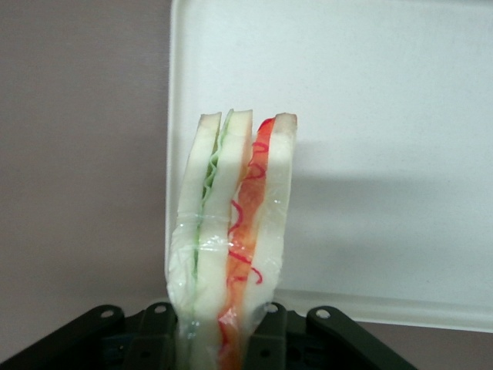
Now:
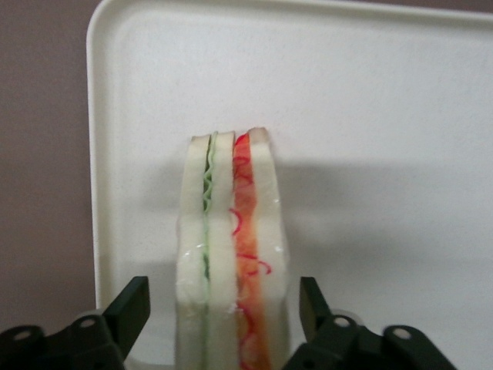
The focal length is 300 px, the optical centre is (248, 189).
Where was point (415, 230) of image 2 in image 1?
[431, 170]
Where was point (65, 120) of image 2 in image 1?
[148, 74]
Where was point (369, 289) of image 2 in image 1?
[390, 221]
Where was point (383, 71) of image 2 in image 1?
[406, 33]
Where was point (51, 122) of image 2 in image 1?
[138, 75]
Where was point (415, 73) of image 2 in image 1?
[433, 35]
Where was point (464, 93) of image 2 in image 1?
[475, 52]
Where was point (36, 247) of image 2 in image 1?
[119, 179]
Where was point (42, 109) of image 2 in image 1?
[131, 65]
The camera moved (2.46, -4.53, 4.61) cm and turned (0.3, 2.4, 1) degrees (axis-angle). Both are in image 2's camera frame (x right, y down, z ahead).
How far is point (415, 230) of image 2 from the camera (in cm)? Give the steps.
Match in image 1: (431, 170)
Lens distortion: small
Without the rotation = (431, 170) rotated by (-0.3, -2.4, -1) degrees = (414, 169)
Parallax in y = 169 − 230 = -61 px
Pixels from centre = 169 − 189 = -20 px
Depth = (focal length × move down − pixels from centre × move ahead) ÷ parallax = (300 × (-4.53) − (-20) × 4.61) ÷ (-61) = (-1359 − (-92.2)) ÷ (-61) = -1266.8 ÷ (-61) = 20.8 cm
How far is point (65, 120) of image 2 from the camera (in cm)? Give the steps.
Match in image 1: (148, 74)
Lens distortion: small
Without the rotation = (148, 74) rotated by (-0.3, -2.4, -1) degrees = (132, 76)
Parallax in x = 132 − 65 = 67 px
Pixels from centre = 132 − 248 = -116 px
Depth = (focal length × move right − pixels from centre × move ahead) ÷ parallax = (300 × 2.46 − (-116) × 4.61) ÷ 67 = (738 − (-534.76)) ÷ 67 = 1272.76 ÷ 67 = 19.0 cm
